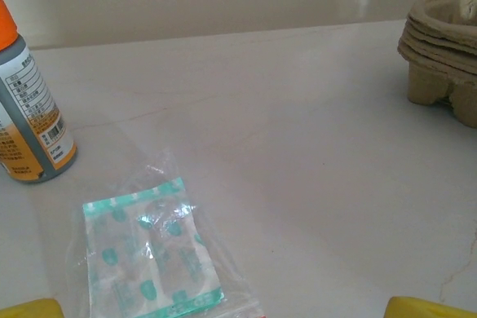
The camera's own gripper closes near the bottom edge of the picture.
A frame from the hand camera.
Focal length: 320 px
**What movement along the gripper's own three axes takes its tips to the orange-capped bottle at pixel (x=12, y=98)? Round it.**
Left 12 cm, up 4 cm, forward 12 cm

